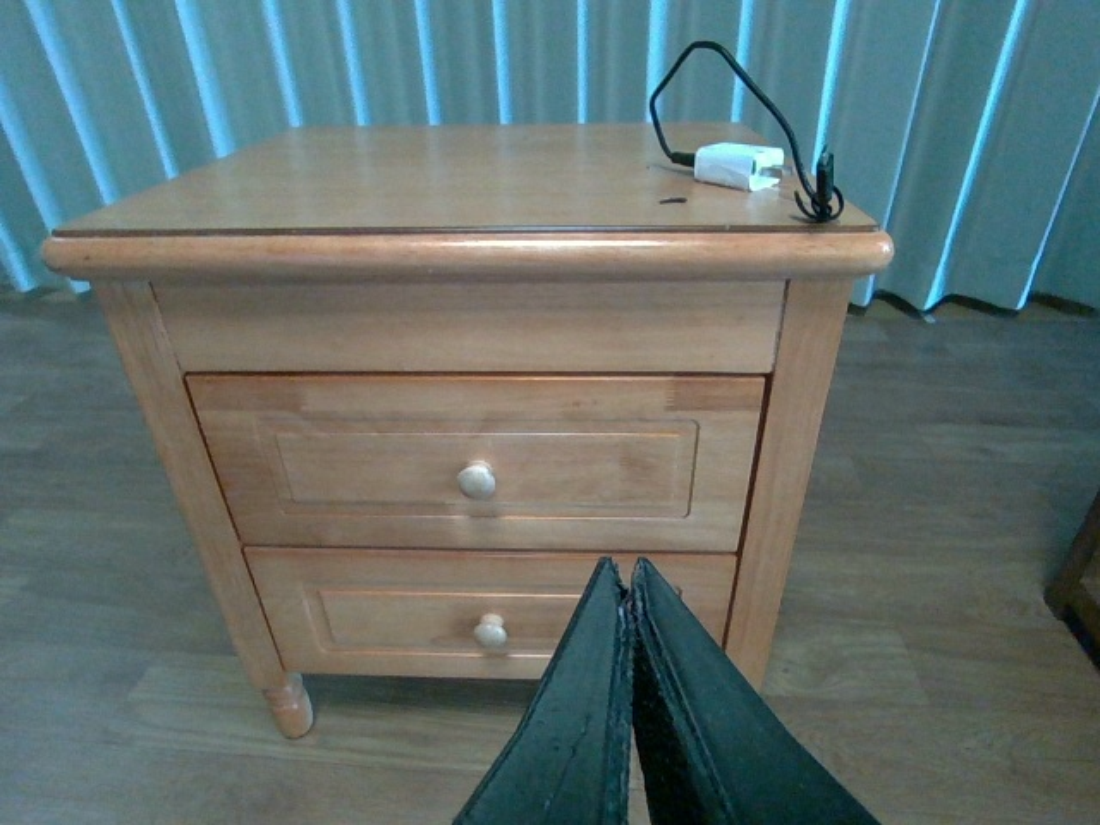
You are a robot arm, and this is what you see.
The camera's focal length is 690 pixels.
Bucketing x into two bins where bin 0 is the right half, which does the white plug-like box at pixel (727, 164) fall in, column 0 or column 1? column 0
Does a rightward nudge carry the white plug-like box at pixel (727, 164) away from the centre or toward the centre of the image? away from the centre
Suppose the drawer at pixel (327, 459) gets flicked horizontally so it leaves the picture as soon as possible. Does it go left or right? left
